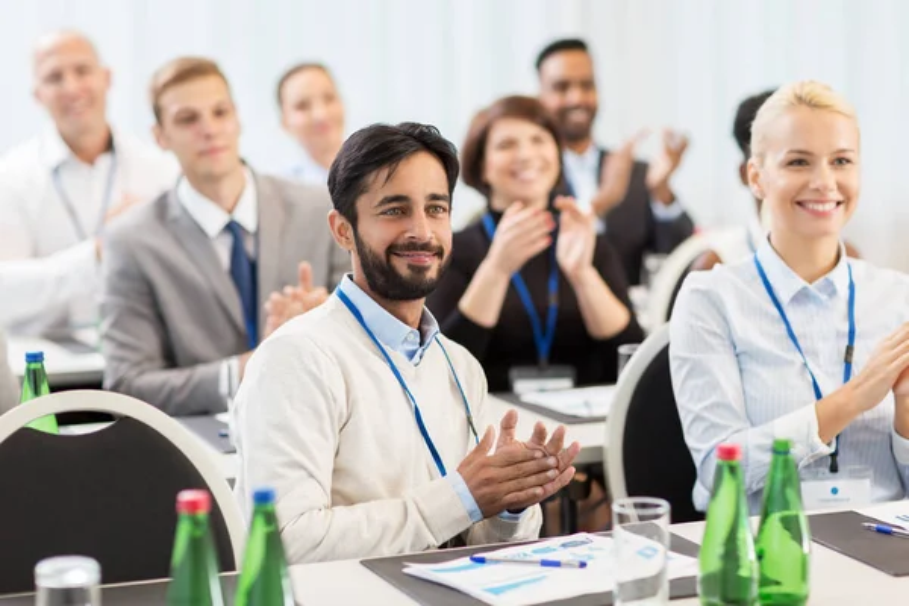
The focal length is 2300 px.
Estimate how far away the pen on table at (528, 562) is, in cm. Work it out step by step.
Edge pixels: (469, 559), (587, 564)
True size ≈ 15.3 cm
Size in the image = √((587 - 469)² + (564 - 559)²) = 118 px
Distance from the camera = focal length × true size / size in the image = 2300 × 15.3 / 118 = 298.2 cm
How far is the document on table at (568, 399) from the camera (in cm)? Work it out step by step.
Edge pixels: (520, 400), (614, 394)
True size ≈ 22.3 cm
Size in the image = √((614 - 520)² + (400 - 394)²) = 94 px
Distance from the camera = focal length × true size / size in the image = 2300 × 22.3 / 94 = 545.6 cm
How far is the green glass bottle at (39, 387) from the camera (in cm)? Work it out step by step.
Edge pixels: (27, 351), (42, 431)
True size ≈ 14.5 cm
Size in the image = √((42 - 27)² + (431 - 351)²) = 81 px
Distance from the camera = focal length × true size / size in the image = 2300 × 14.5 / 81 = 411.7 cm
